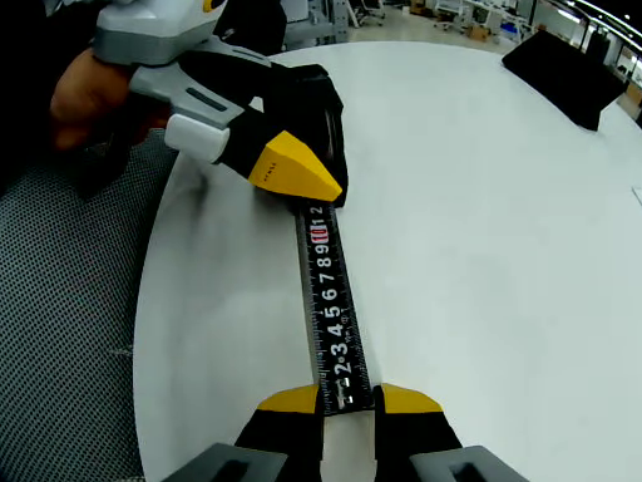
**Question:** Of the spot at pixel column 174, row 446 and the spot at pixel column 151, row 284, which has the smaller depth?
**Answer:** the spot at pixel column 174, row 446

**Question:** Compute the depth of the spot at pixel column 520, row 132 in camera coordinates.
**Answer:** 221 mm

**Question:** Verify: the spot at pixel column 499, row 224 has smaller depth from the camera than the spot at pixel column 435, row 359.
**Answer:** no

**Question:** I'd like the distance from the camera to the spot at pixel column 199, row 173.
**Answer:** 237 mm

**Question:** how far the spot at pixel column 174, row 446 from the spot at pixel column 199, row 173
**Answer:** 230 mm

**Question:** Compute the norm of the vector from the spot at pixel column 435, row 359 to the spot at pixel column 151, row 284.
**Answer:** 205 mm

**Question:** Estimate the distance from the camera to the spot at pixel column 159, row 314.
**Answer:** 161 mm

